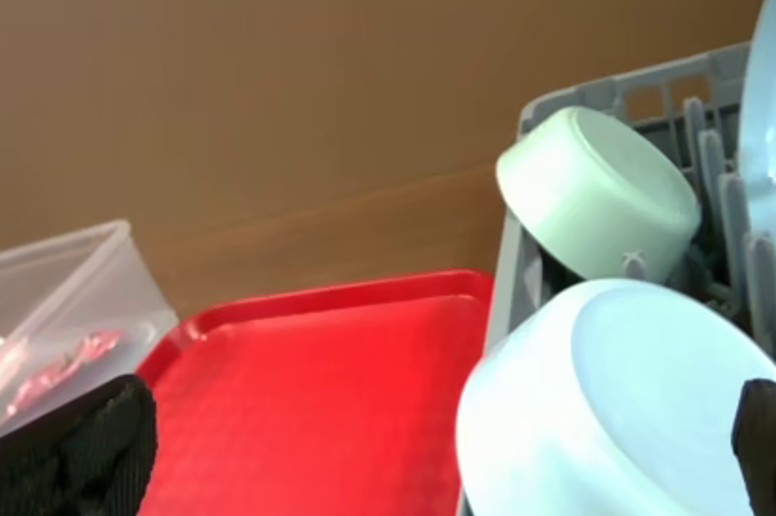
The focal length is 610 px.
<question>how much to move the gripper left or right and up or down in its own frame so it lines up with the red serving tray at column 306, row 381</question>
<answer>left by 0.097 m; down by 0.227 m</answer>
